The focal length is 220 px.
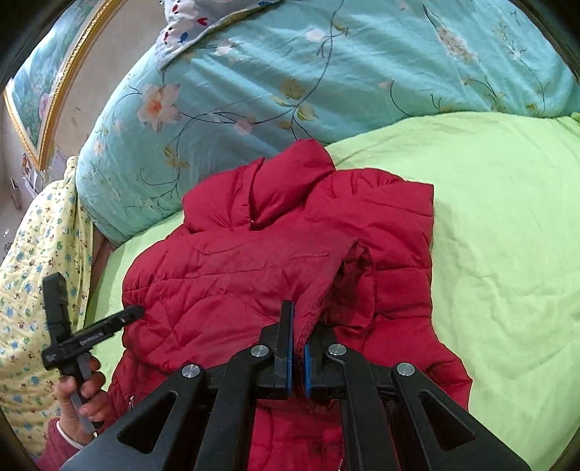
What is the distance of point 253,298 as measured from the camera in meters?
0.155

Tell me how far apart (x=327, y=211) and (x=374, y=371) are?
5.57 inches

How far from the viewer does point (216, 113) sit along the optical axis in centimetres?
30.9

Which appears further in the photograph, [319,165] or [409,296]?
[319,165]

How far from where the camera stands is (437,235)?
188mm

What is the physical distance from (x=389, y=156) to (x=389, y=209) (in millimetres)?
144

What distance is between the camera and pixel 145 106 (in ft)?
0.941

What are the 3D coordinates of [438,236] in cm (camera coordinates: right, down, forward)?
(14.3, -1.1, 18.8)

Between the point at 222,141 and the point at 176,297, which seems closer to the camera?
the point at 176,297

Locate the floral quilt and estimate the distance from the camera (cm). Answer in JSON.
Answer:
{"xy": [253, 91], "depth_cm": 28.0}

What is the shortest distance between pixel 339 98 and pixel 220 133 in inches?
8.10

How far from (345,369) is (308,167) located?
247 mm

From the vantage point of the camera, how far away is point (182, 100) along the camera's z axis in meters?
0.287

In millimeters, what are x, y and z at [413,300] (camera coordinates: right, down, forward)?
(86, 38, 142)

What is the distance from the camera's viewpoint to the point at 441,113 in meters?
0.250

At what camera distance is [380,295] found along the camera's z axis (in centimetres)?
14.8

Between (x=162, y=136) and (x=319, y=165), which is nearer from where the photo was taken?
(x=319, y=165)

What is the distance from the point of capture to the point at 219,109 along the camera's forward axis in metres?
0.303
